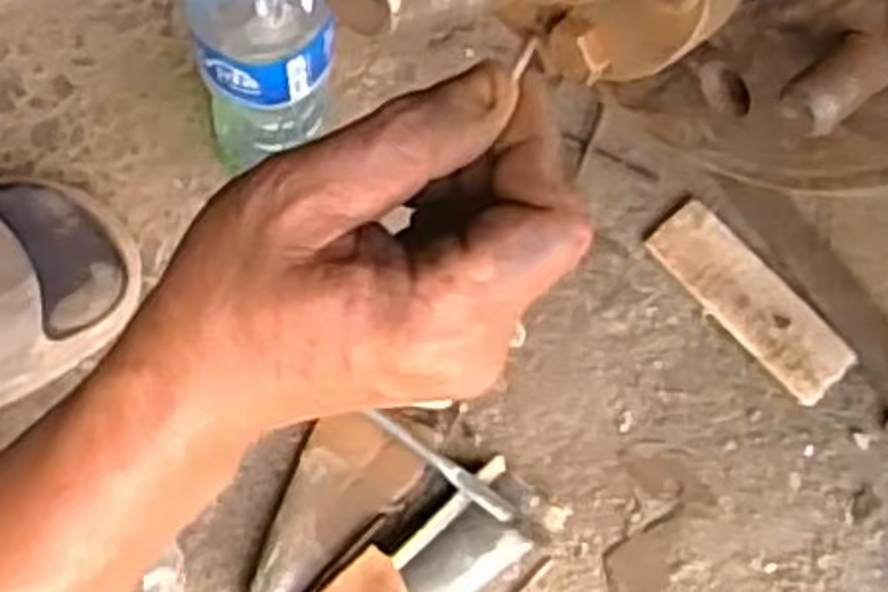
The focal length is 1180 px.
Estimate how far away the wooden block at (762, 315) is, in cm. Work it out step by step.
Endpoints: (664, 219), (834, 385)
True size ~ 13.5 cm
Apparent size = sqrt((834 - 664)**2 + (385 - 219)**2) = 238 px
Depth = focal length * true size / apparent size = 1180 * 13.5 / 238 = 66.9 cm
